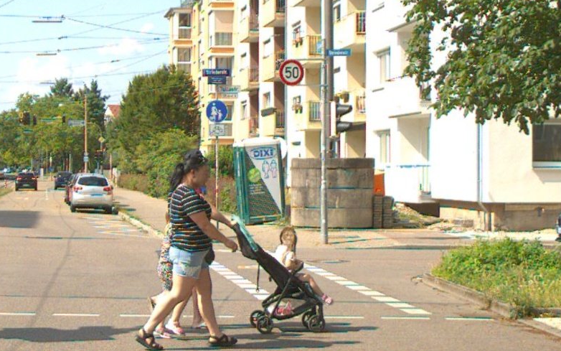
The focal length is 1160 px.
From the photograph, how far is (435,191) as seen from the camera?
3632 centimetres

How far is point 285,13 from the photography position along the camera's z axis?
59010 mm

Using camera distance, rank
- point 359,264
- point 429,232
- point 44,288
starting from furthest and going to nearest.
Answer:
point 429,232 → point 359,264 → point 44,288

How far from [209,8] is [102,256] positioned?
181 feet

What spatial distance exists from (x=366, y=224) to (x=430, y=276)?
1339 cm

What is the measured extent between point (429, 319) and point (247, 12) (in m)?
59.2

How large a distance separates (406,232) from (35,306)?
17.4 meters

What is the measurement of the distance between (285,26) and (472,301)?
45151 mm

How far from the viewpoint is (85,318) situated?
11.8 m

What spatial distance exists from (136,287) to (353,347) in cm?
576

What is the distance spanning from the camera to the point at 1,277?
16057 millimetres

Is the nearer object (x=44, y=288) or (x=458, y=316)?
(x=458, y=316)

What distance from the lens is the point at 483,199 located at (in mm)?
32436

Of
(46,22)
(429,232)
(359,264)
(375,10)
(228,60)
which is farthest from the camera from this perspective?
(228,60)

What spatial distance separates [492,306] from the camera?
1371cm

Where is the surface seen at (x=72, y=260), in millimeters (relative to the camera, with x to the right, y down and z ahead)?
(-3654, 1419, 20119)

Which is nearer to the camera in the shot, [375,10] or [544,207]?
[544,207]

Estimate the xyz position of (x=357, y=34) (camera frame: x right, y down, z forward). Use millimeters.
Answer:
(2854, -5056, 43899)

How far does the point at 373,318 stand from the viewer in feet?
40.2

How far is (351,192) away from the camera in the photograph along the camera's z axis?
30033 millimetres

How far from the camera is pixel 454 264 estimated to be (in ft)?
54.1

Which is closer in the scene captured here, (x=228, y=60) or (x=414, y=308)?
(x=414, y=308)

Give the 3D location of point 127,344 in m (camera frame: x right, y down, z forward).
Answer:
(-1.34, 1.40, 10.03)
